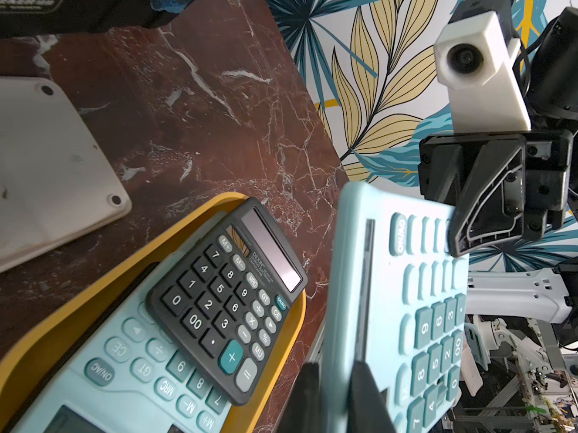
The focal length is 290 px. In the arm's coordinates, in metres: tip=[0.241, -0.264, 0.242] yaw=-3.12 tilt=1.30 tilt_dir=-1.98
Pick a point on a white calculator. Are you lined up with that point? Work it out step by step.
White calculator: at (114, 383)
Where the gripper would land if lowered vertically: (93, 395)
Gap right in the image: about 0.010 m
Gap up in the image: about 0.007 m
Image right, in the arm's axes = (cos(yaw), sin(yaw)) = (cos(-3.12), sin(-3.12)) = (-1.000, -0.022)
Image up, in the arm's axes = (-sin(yaw), cos(yaw)) = (0.022, -1.000)
Move = gap right * image right + gap up * image up = 0.010 * (-1.000, -0.022) + 0.007 * (0.022, -1.000) = (-0.010, -0.007) m
Target = tip + move = (0.241, -0.264) + (-0.010, -0.007) = (0.231, -0.271) m
Length of the move = sqrt((-0.010)^2 + (-0.007)^2) = 0.012 m
Lined up (within 0.02 m)? 0.012 < 0.02, so yes
